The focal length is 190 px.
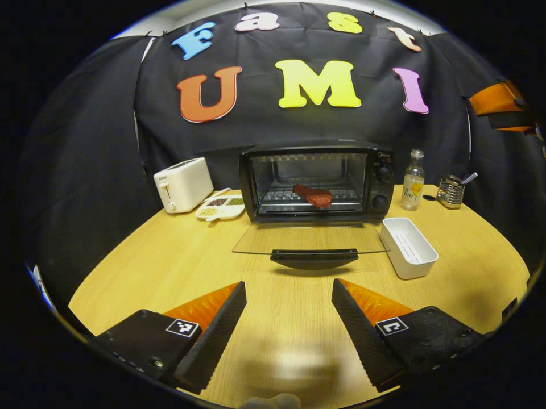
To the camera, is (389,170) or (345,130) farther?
(345,130)

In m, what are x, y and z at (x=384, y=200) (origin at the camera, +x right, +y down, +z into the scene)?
(0.233, -0.010, 0.329)

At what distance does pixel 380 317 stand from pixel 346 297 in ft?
0.111

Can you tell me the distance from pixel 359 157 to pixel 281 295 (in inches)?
12.47

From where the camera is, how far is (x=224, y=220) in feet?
1.527

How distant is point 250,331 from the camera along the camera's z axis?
17.5 centimetres

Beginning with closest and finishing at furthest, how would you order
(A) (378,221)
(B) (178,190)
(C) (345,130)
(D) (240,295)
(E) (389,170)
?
(D) (240,295) < (E) (389,170) < (A) (378,221) < (B) (178,190) < (C) (345,130)

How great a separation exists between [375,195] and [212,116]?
655 millimetres

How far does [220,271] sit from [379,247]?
29.6 cm

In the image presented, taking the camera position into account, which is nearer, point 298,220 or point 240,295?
point 240,295

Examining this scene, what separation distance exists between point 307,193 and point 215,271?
270mm

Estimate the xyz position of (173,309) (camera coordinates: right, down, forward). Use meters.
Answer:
(-0.068, 0.077, 0.086)

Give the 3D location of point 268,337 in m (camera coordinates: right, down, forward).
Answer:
(-0.011, 0.183, 0.164)

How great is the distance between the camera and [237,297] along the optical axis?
0.121m

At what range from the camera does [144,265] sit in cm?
30.1

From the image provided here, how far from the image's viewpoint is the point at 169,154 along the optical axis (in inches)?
26.94

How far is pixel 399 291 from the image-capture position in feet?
0.614

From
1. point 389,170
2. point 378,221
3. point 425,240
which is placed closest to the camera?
point 425,240

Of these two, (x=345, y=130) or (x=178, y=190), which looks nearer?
(x=178, y=190)

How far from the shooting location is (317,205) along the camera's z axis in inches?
14.59

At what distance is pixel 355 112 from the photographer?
0.559m

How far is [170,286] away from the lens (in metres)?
0.252

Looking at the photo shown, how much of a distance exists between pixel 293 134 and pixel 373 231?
484mm
